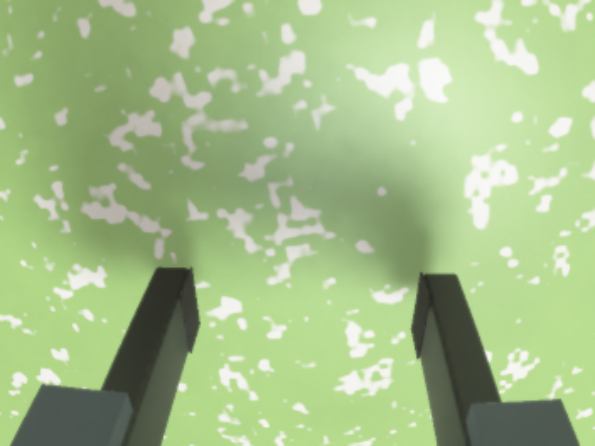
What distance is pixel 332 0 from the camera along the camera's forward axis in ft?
0.441

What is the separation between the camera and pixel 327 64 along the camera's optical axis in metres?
0.143

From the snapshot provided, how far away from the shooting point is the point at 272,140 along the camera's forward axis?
0.154m

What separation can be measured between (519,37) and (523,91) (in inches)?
0.66

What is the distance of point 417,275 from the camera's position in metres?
0.173

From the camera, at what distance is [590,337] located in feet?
0.598

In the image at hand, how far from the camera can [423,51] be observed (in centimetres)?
13.9

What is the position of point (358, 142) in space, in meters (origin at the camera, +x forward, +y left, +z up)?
(0.153, -0.018, 0.025)

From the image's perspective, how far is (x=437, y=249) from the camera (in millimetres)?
168

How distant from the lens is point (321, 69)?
14.4 centimetres

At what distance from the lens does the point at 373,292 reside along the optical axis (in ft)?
0.581

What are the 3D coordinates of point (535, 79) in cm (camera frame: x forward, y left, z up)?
(14.0, -7.2, 4.5)

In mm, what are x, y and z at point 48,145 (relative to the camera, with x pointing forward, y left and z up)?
(158, 84, 27)
